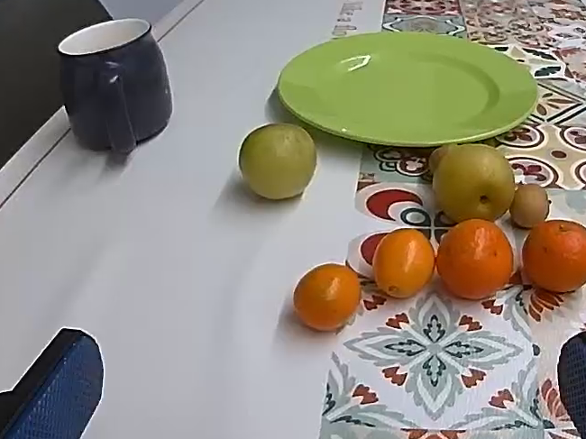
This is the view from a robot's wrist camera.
> Which has the shorter real-world length, the green apple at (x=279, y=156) or the black mug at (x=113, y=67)?
the green apple
> Given that the green plate at (x=369, y=87) won't move, must the black mug go left or right to reach it?
right
> Moving the green plate at (x=369, y=87) toward the green apple: is that a move to the left or to the right in this view?
left
> To get to the green apple, does the black mug need to travel up or down in the frame?
down
> Picture-wise, does getting the green plate at (x=369, y=87) to the green apple require moving it down or up?
down
